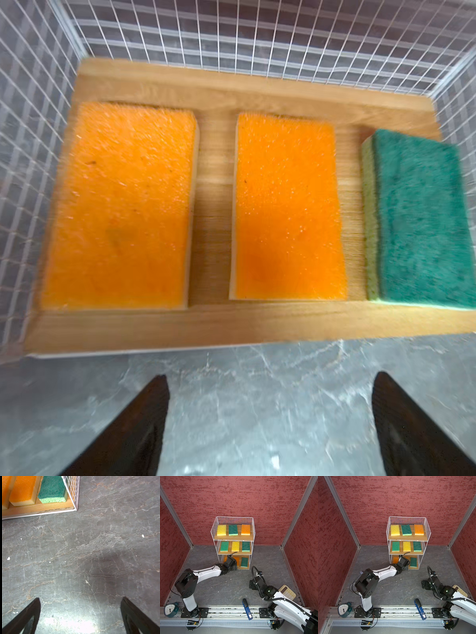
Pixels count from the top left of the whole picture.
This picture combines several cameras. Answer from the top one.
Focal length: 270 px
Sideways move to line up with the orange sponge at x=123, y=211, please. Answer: left 0.081 meters
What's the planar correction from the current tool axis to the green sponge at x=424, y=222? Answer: right 0.107 meters / up 0.014 meters
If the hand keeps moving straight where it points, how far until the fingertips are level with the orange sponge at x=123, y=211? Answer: 0.081 meters
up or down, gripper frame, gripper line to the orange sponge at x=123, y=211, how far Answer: up 0.032 meters
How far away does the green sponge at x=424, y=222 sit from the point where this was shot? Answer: 0.183 meters
